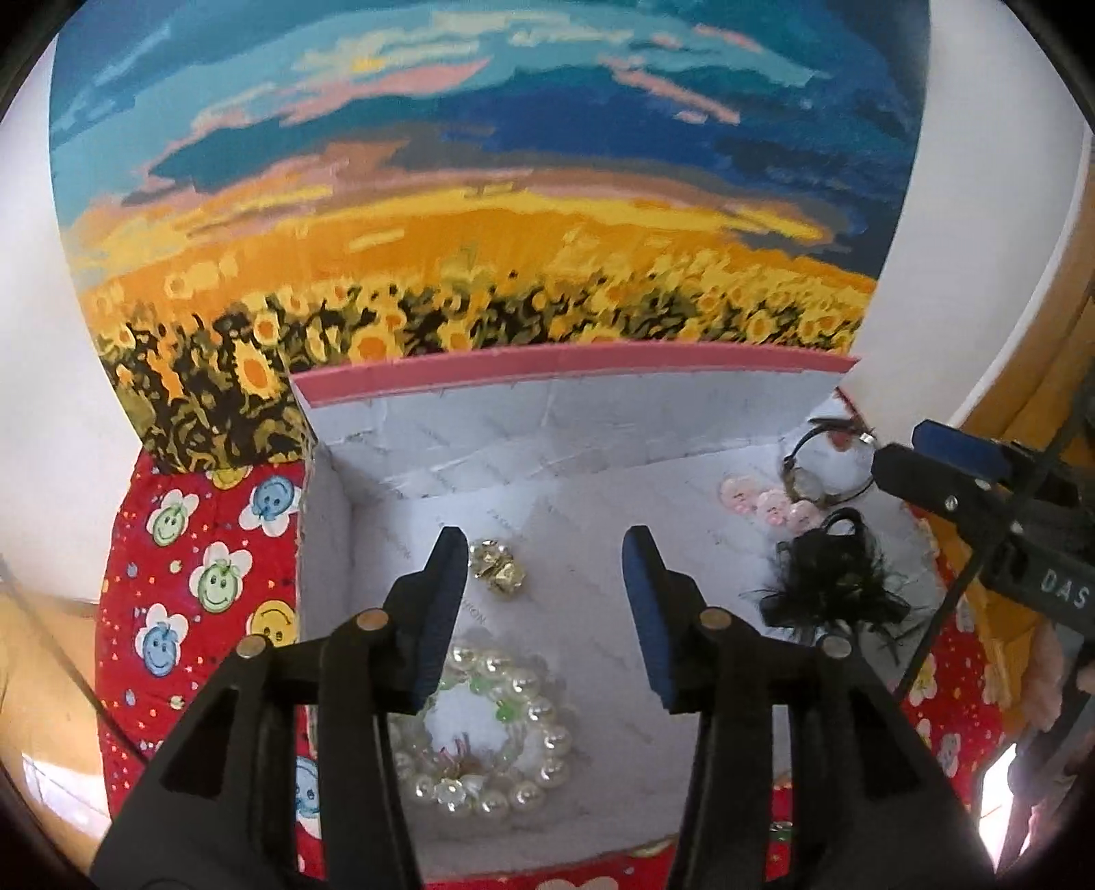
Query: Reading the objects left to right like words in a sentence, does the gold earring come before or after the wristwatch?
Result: before
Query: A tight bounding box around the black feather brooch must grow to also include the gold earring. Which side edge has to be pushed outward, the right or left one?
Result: left
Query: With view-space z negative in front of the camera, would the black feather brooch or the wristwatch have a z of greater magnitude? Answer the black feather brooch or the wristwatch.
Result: the wristwatch
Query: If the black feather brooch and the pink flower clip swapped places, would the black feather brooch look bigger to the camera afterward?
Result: no
